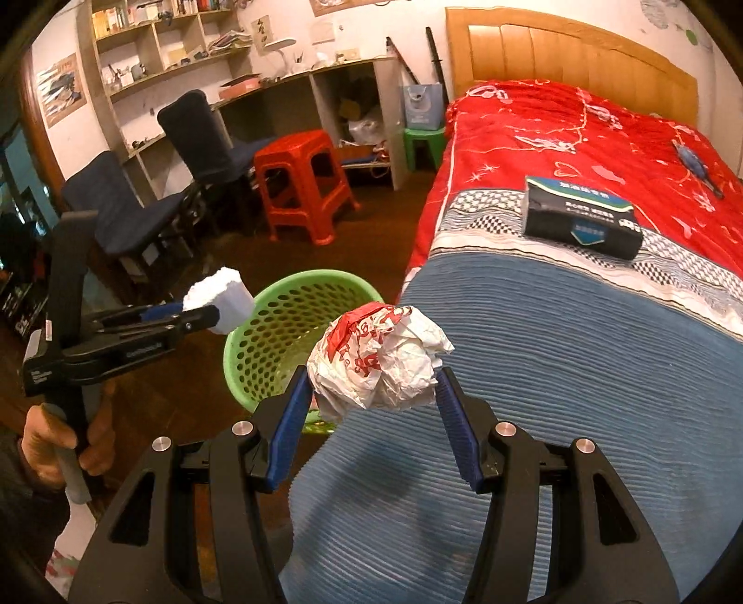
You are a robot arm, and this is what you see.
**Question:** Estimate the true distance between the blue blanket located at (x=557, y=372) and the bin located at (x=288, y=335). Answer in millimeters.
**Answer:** 486 millimeters

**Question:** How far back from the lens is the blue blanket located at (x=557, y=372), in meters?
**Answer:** 0.190 meters

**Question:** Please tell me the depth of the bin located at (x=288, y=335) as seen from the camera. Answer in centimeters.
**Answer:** 55.6 centimeters

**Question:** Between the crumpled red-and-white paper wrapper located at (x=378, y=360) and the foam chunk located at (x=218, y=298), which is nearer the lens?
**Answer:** The crumpled red-and-white paper wrapper

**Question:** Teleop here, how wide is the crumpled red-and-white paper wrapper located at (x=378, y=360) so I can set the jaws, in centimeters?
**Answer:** 6.1 centimeters

